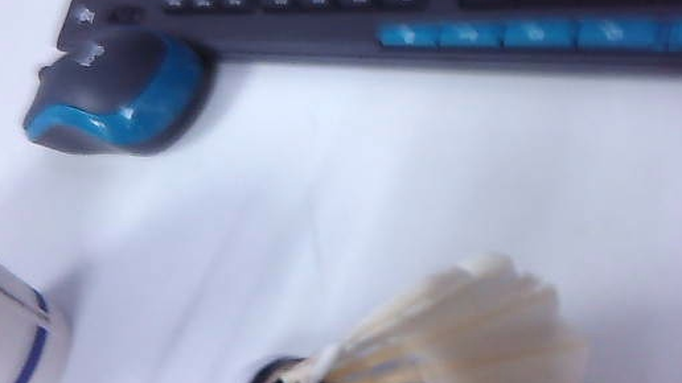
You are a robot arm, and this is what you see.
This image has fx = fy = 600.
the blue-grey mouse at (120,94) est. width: 50 mm
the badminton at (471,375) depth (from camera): 129 mm
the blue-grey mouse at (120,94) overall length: 73 mm
